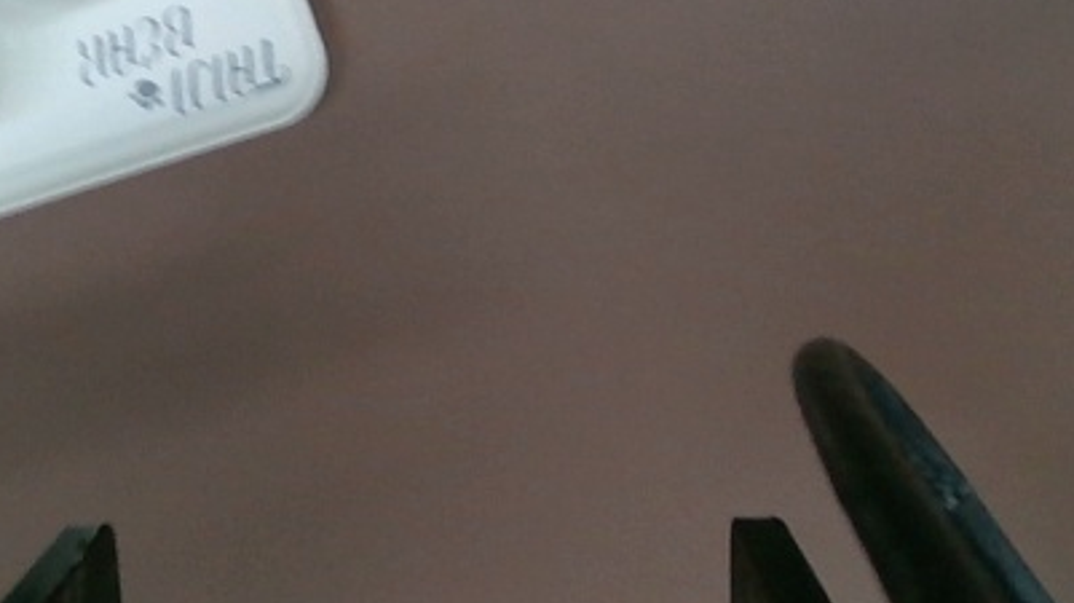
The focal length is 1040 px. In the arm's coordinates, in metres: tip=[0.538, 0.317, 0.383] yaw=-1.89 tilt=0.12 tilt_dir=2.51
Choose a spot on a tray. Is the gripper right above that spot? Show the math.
Tray: at (46, 92)
Where the gripper would land: (489, 103)
Error right in the picture ≈ -0.230 m
Error up in the picture ≈ 0.008 m
Picture right, in the arm's axes = (cos(yaw), sin(yaw)) = (cos(-1.89), sin(-1.89)) = (-0.314, -0.949)
Picture up, in the arm's axes = (-sin(yaw), cos(yaw)) = (0.949, -0.314)
Move = error right × picture right + error up × picture up = -0.230 × (-0.314, -0.949) + 0.008 × (0.949, -0.314) = (0.080, 0.216) m
Target = tip + move = (0.538, 0.317) + (0.080, 0.216) = (0.618, 0.533) m
Length of the move = √(0.080² + 0.216²) = 0.230 m
Lined up (within 0.02 m)? 0.230 ≥ 0.02, so no
